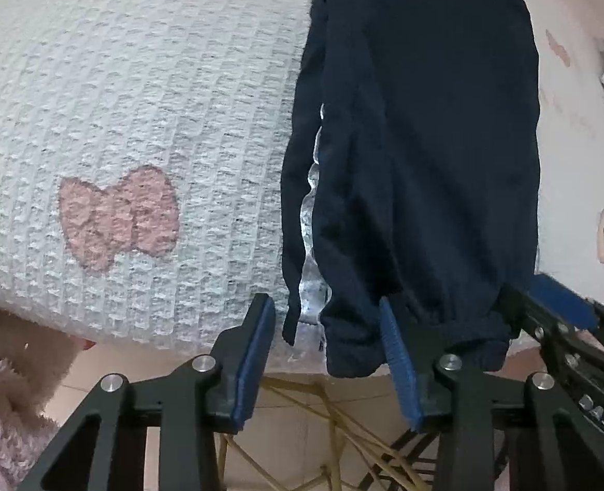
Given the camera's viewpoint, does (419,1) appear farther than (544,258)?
No

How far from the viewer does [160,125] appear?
13.4cm

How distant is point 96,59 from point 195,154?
84 millimetres

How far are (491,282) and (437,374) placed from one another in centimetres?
11.1

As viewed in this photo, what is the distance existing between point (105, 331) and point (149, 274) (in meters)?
0.036

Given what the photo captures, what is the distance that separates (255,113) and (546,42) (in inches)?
14.63

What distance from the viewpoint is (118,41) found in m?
0.125

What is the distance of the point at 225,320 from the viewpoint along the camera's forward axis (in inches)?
5.54

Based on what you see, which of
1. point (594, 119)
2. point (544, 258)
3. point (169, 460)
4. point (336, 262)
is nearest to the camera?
point (169, 460)

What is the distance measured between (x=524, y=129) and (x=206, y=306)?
23.3cm

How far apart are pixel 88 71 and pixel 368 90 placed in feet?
0.481

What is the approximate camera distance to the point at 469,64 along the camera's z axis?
16.3 cm

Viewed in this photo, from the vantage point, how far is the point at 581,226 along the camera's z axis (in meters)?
0.234

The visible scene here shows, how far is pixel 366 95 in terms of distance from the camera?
133 millimetres

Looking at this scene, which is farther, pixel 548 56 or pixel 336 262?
pixel 548 56

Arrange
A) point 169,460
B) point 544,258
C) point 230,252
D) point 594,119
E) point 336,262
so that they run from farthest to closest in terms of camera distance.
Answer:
point 594,119
point 544,258
point 230,252
point 336,262
point 169,460

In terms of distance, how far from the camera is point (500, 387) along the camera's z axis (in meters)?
0.065

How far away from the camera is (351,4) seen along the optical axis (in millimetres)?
139

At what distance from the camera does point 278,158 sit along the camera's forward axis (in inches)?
5.84

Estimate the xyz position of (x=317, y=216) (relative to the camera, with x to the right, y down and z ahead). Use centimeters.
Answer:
(0.6, -1.1, 11.8)

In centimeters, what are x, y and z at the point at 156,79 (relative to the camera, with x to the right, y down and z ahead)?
(-7.5, -8.1, 13.3)

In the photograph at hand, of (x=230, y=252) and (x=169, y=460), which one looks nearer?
(x=169, y=460)

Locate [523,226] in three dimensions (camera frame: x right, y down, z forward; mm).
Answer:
(143, -10, 171)
